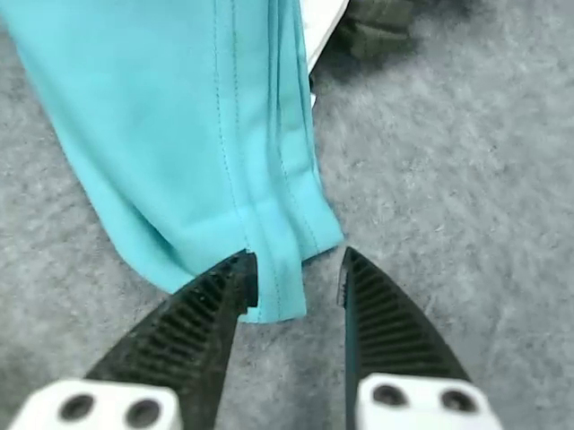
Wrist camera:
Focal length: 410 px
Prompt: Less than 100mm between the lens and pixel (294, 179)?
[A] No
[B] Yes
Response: A

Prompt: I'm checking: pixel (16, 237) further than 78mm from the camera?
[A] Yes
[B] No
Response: A

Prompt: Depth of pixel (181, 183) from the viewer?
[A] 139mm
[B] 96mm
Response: A

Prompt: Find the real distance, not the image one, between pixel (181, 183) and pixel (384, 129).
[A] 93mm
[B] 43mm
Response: A

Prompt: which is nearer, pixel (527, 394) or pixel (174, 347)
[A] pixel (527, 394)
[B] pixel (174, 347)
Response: B

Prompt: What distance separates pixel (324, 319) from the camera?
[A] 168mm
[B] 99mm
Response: A

